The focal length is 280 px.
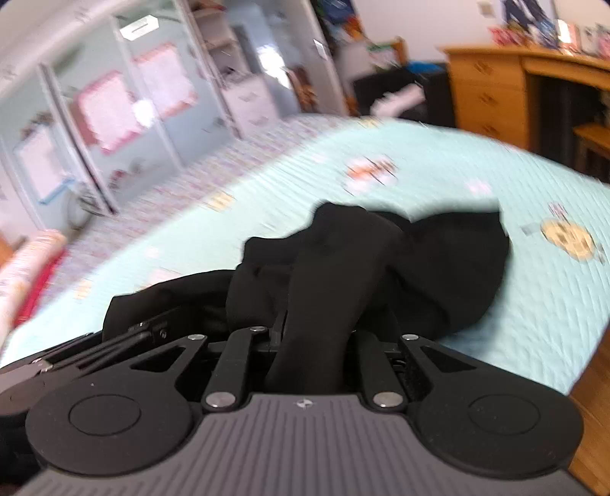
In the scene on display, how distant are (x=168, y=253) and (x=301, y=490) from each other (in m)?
0.708

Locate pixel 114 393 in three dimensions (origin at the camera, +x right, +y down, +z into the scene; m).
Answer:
(-0.046, 0.034, 0.050)

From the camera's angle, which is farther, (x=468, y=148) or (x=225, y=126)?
(x=225, y=126)

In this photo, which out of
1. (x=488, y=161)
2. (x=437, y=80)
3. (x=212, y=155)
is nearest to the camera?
(x=488, y=161)

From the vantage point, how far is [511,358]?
21.1 cm

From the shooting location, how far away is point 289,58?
242.2 centimetres

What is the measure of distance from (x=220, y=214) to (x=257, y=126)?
188.2 centimetres

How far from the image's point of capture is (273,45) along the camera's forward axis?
7.511 ft

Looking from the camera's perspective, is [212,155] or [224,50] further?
[224,50]

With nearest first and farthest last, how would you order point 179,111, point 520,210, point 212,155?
point 520,210 < point 212,155 < point 179,111

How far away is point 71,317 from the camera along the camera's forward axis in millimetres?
591

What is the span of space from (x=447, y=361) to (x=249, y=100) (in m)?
2.546

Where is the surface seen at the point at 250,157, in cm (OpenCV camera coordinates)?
(-22.6, -37.6, 108.7)

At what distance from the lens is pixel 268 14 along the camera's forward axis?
6.968 ft

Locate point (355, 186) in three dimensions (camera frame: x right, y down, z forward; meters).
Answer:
(0.102, -0.134, 0.582)

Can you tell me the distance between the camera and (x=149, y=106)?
185.3cm

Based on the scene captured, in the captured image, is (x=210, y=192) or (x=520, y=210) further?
(x=210, y=192)

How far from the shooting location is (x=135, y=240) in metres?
0.822

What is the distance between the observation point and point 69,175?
1724mm

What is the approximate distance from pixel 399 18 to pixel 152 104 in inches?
80.83

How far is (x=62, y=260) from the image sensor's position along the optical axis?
3.798 feet

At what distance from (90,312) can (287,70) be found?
110.07 inches

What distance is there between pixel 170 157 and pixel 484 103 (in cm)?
225.6
